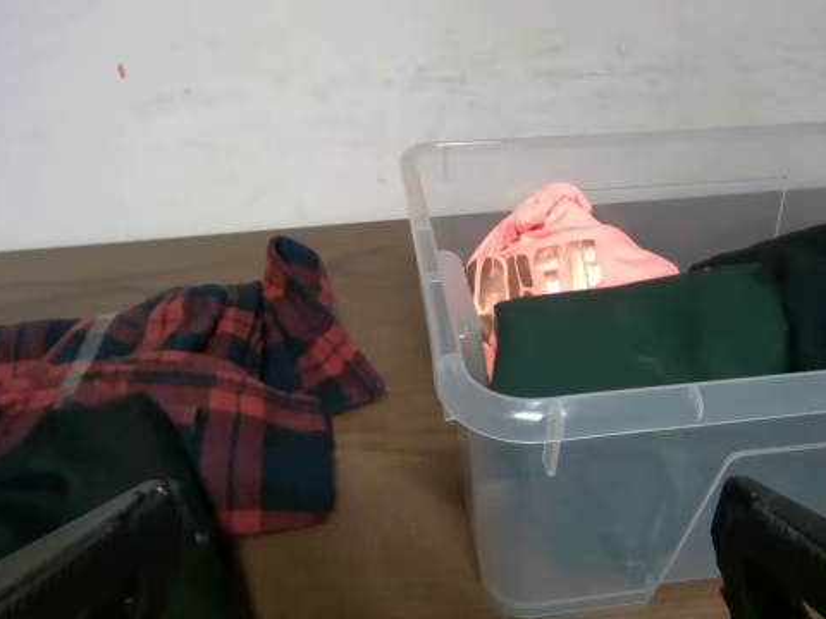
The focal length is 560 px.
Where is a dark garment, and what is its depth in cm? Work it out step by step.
Location: (690, 327)
Edges: (499, 348), (782, 316)
Size in the image = √((782 − 499)² + (348 − 316)²) = 285 px
Actual size ≈ 13.9 cm
Distance from the camera = focal length × actual size ÷ size in the image = 560 × 13.9 ÷ 285 = 27.3 cm
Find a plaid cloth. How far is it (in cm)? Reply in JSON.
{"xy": [300, 370], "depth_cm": 37.4}
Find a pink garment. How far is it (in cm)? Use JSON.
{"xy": [548, 251], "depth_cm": 36.9}
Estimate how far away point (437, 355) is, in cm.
18.3
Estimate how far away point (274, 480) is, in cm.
28.2
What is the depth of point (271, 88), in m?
0.546
